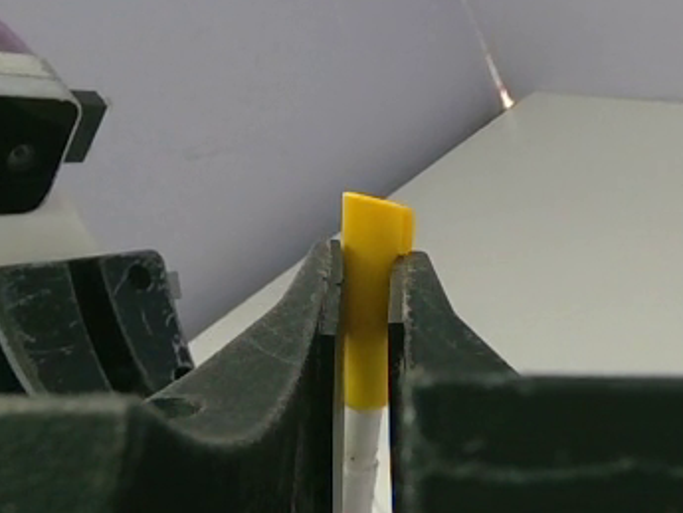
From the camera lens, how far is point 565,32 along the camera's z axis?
0.831m

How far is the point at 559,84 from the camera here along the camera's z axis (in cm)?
89.4

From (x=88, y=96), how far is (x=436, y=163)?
69.3cm

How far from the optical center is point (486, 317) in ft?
2.012

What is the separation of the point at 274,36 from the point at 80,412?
823mm

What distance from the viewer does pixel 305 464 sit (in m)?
0.089

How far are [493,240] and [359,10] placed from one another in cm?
33.4

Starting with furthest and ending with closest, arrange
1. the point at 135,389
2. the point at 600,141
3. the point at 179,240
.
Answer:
the point at 179,240 > the point at 600,141 > the point at 135,389

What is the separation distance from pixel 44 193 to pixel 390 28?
71.9 centimetres

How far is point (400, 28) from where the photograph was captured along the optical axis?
899 mm

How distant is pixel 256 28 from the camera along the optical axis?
0.812m

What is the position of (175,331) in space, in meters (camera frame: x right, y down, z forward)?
(-0.046, 0.020, 0.226)

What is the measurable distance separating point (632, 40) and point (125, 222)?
0.545 meters

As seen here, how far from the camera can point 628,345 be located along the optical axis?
518mm

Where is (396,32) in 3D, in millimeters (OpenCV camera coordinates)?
(65, -264, 897)

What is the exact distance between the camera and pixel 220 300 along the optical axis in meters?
0.865

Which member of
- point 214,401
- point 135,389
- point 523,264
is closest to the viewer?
point 214,401

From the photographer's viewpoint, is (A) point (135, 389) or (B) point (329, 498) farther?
(A) point (135, 389)

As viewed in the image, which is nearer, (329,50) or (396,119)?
(329,50)

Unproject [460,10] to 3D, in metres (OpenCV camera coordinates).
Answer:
(0.147, -0.304, 0.934)

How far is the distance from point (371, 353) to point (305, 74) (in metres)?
0.740

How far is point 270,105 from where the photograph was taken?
84.1 cm

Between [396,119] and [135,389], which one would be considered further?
[396,119]
